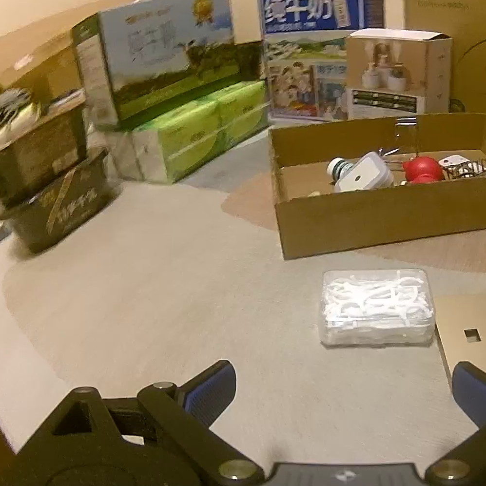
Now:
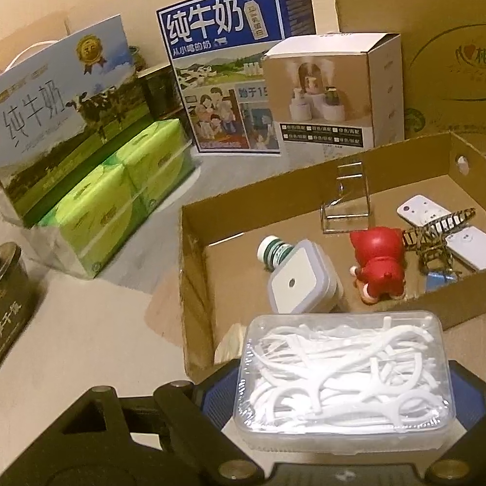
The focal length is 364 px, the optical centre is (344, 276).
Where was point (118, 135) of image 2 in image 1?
[211, 82]
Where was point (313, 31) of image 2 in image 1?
[384, 28]
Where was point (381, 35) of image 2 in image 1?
[438, 33]
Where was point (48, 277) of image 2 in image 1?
[122, 185]
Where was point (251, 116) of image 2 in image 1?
[324, 89]
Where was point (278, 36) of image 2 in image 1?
[356, 27]
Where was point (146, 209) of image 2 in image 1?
[225, 145]
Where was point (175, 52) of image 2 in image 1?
[269, 29]
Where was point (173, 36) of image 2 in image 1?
[269, 16]
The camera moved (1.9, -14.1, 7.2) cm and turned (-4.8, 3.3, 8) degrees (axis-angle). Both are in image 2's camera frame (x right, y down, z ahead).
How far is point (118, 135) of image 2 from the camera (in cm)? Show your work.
Match in image 1: (211, 82)
Lens distortion: too large to triangulate
Depth by eye ≈ 42.8 cm
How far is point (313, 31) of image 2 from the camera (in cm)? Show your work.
Match in image 1: (384, 28)
Lens distortion: too large to triangulate
Depth by eye ≈ 43.8 cm
